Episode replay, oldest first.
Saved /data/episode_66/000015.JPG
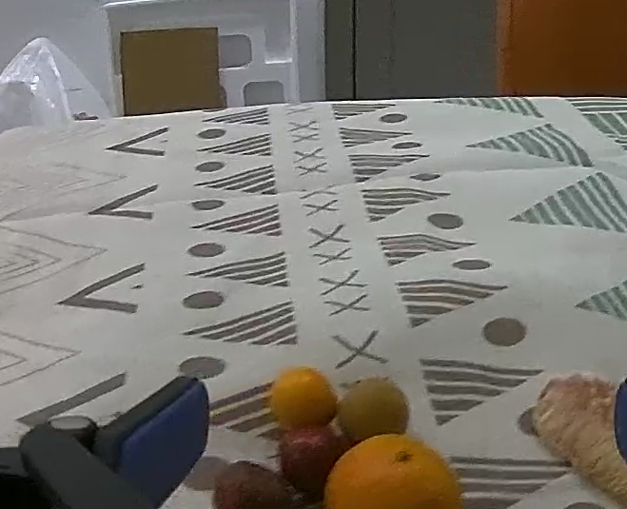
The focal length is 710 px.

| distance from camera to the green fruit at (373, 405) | 238 millimetres |
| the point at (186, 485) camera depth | 237 millimetres |
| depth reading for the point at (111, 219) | 386 millimetres |
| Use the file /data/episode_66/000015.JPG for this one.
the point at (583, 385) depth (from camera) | 242 millimetres |
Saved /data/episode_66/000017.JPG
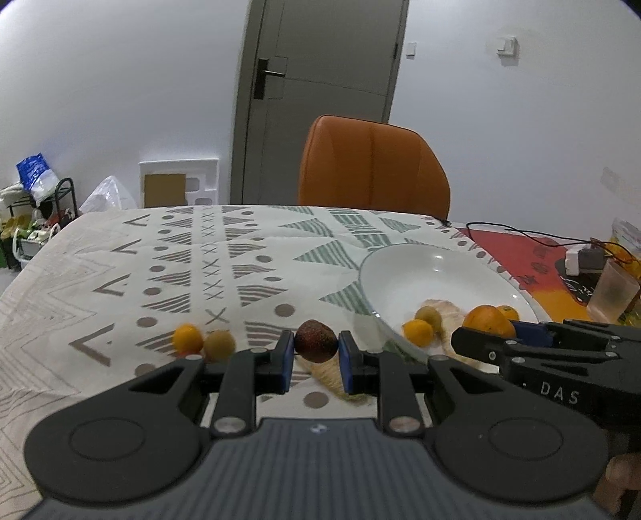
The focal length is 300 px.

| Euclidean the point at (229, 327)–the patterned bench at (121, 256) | 184 millimetres |
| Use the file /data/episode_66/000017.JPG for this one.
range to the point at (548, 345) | 153 millimetres |
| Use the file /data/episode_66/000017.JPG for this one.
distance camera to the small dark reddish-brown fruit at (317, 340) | 144 millimetres |
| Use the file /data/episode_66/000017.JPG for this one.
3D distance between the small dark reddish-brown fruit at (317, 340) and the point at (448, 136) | 1324 millimetres |
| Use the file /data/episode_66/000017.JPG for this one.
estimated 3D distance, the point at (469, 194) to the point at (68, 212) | 2080 millimetres |
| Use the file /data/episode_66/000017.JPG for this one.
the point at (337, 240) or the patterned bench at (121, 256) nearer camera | the patterned bench at (121, 256) |
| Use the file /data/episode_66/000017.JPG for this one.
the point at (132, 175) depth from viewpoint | 1365 millimetres |
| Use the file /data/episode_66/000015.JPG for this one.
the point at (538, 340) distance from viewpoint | 282 millimetres |
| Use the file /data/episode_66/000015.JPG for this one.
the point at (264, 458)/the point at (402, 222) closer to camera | the point at (264, 458) |
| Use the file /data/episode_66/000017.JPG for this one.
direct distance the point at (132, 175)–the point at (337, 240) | 1505 millimetres |
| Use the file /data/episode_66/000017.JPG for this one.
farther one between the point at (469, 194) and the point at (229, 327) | the point at (469, 194) |
